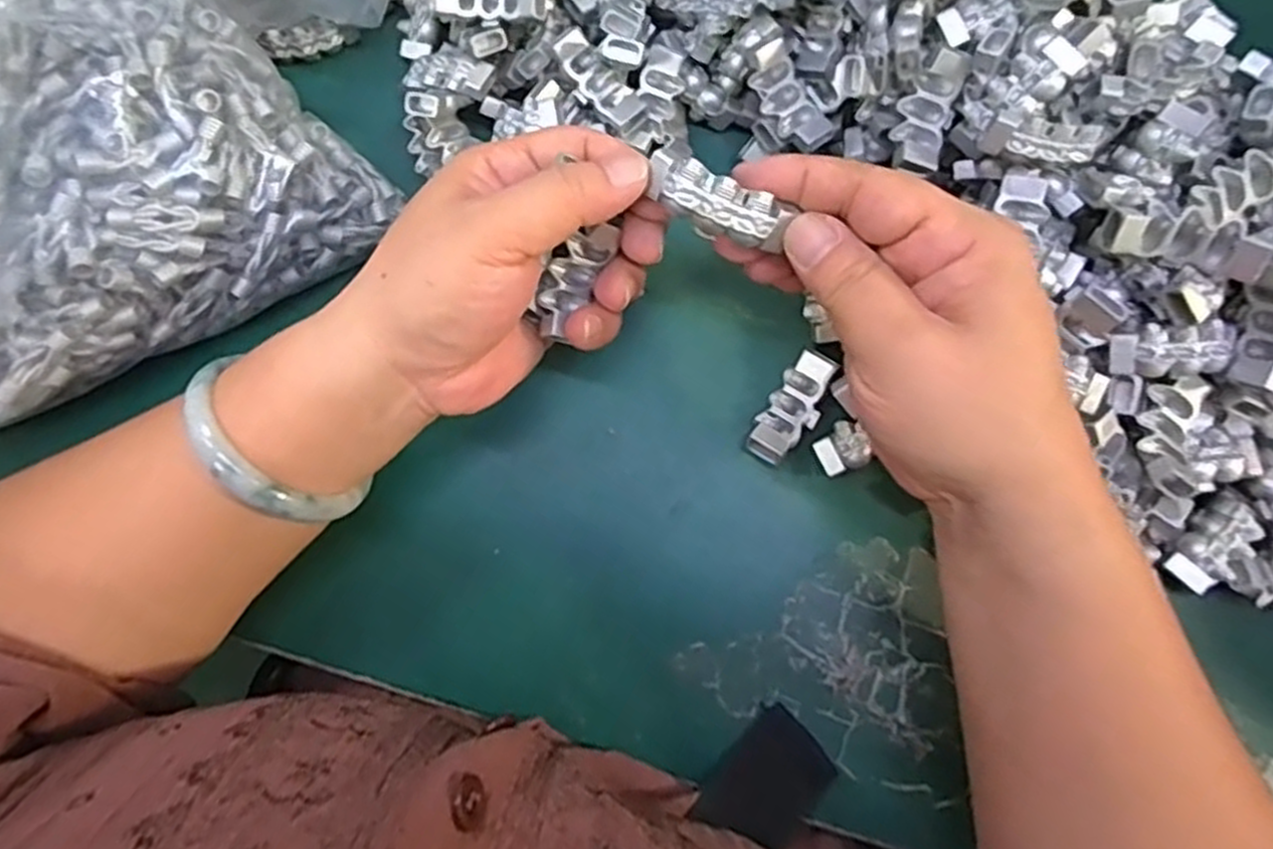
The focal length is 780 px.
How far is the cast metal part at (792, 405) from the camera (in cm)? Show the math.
Edges: (828, 355), (760, 460)
Actual size ≈ 5.1 cm
Apparent size = √((828 - 760)² + (460 - 355)²) = 125 px
Depth = focal length × actual size / apparent size = 780 × 5.1 / 125 = 31.8 cm
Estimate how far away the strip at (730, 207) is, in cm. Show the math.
Edges: (648, 171), (784, 237)
Actual size ≈ 4.6 cm
Apparent size = √((784 - 648)² + (237 - 171)²) = 151 px
Depth = focal length × actual size / apparent size = 780 × 4.6 / 151 = 23.8 cm
